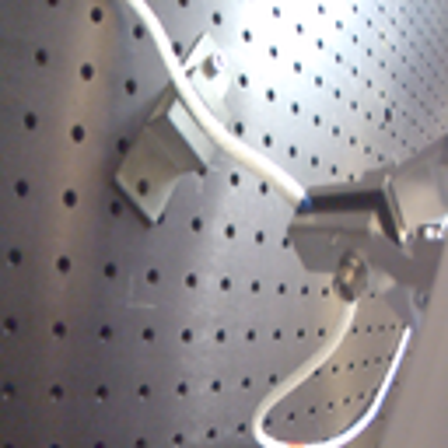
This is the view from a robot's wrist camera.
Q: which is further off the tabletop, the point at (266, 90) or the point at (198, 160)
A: point at (198, 160)
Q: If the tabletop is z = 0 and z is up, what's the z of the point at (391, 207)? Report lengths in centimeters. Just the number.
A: 12.0
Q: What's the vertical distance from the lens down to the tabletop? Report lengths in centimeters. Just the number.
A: 17.6
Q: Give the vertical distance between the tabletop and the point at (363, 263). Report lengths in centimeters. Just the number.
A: 11.9
